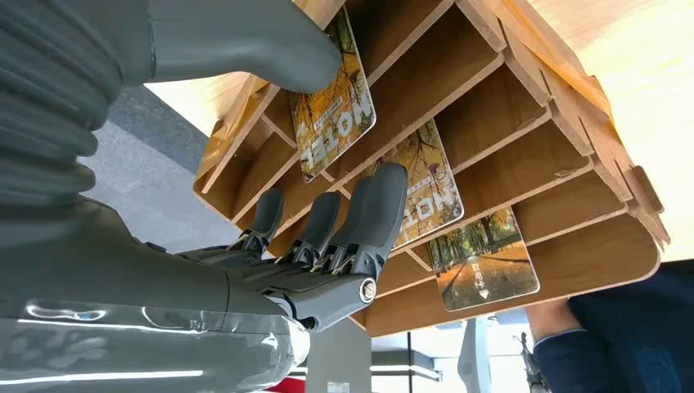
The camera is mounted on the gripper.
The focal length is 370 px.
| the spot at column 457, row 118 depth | 13 centimeters |
